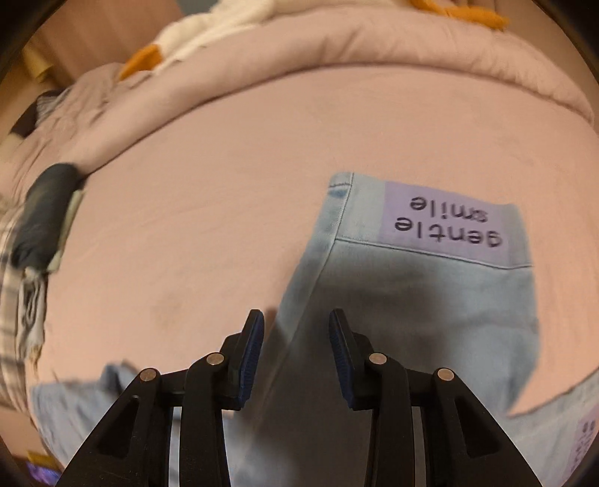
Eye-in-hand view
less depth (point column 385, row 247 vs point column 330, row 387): point column 330, row 387
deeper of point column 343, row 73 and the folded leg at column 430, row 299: point column 343, row 73
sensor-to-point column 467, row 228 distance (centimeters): 12.0
